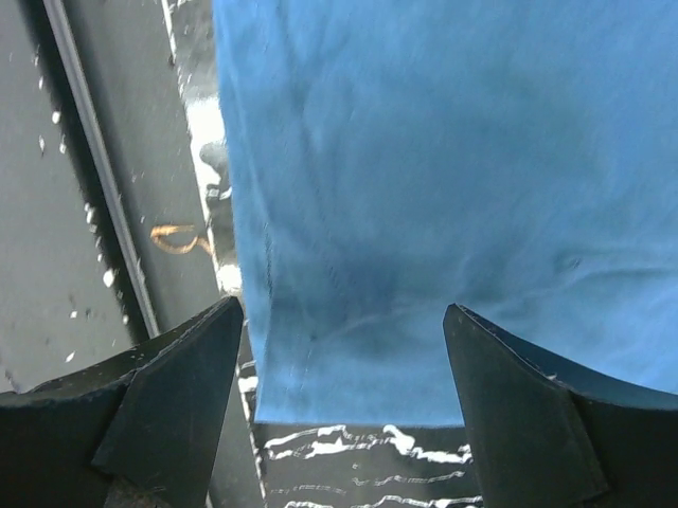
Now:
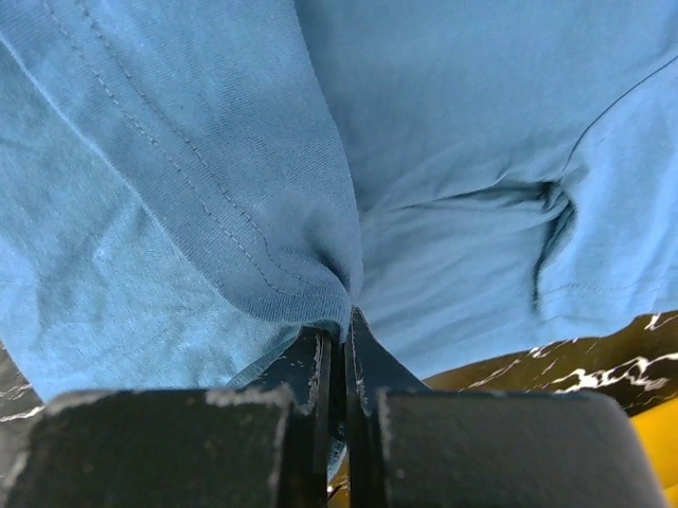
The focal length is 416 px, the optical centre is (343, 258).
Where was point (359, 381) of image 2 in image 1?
on the gripper
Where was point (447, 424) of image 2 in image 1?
on the gripper
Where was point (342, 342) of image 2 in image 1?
on the gripper
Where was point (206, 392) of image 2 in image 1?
on the gripper
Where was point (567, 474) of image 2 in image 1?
on the gripper
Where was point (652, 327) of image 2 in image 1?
out of view
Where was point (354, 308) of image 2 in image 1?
on the gripper
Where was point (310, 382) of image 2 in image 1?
on the gripper
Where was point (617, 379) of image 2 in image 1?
out of view
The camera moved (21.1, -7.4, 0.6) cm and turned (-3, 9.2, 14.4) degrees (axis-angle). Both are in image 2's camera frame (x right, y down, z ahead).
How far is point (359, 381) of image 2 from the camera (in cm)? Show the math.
Match in image 1: it moves with the camera, so can't triangulate
Depth ≈ 7.8 cm
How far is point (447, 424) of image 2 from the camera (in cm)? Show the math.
Match in image 1: it moves with the camera, so can't triangulate
Depth ≈ 3.1 cm
